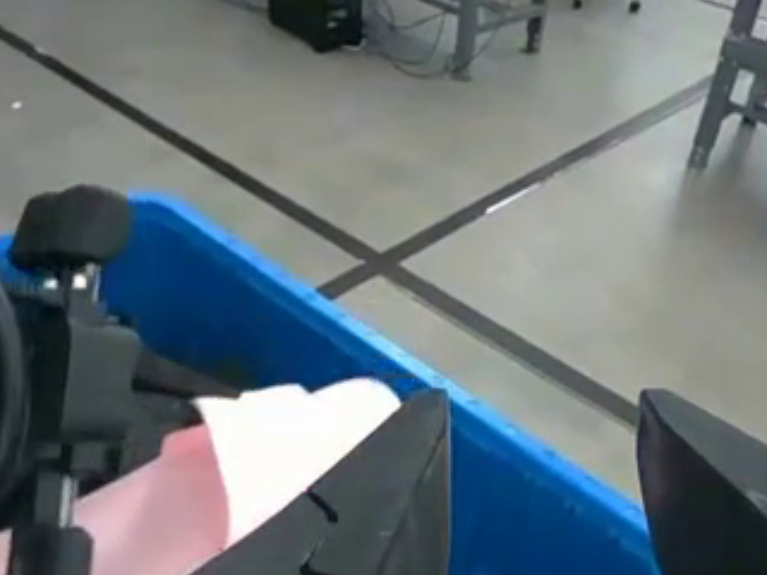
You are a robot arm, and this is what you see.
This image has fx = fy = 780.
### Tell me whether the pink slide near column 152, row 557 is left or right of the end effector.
Easy: left.

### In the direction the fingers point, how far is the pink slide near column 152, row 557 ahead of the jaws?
0.182 m from the fingertips.

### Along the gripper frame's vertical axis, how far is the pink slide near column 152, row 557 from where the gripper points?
Move the gripper 0.176 m down.

